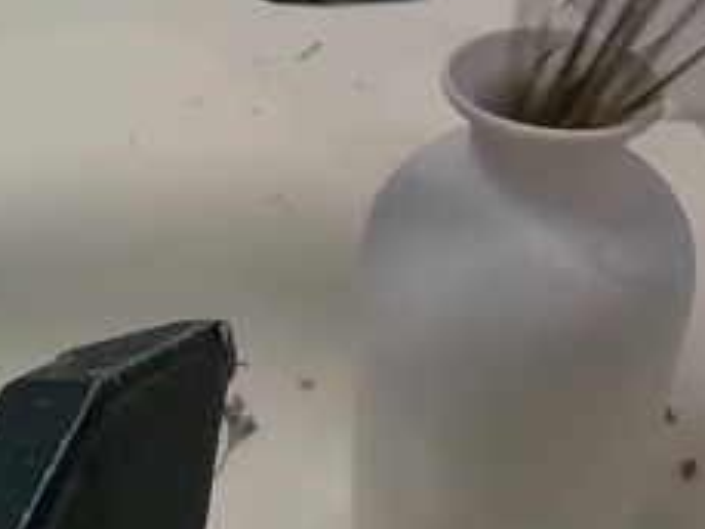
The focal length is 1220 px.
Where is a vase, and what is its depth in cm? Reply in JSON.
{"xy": [527, 256], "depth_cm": 24.7}
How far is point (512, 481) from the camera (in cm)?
26.8
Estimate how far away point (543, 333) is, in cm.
24.9
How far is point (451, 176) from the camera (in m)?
0.26
